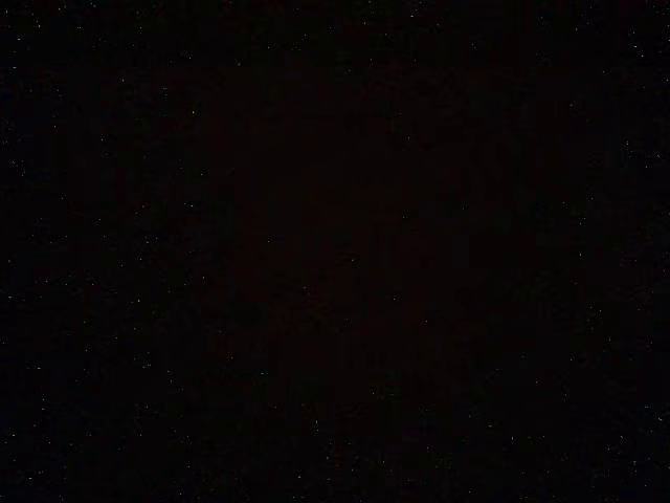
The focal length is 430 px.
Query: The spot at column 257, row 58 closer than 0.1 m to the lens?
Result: Yes.
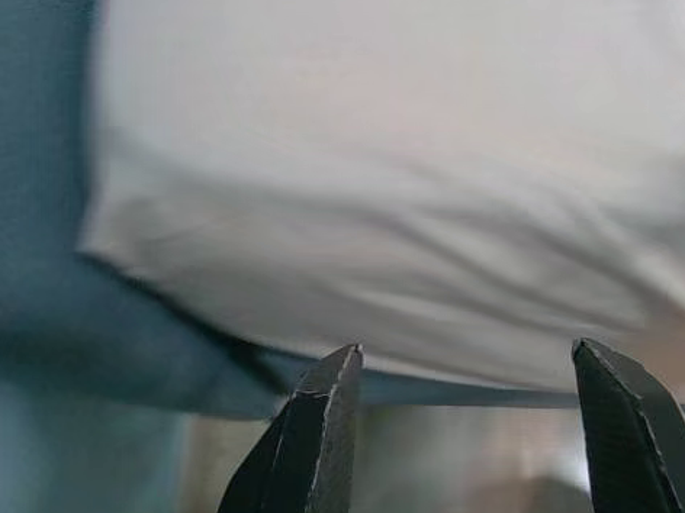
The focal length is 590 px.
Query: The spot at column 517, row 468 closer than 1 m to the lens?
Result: Yes.
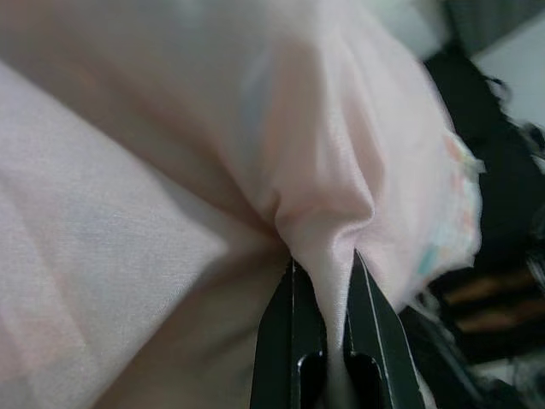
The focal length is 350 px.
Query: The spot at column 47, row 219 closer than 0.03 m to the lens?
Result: No.
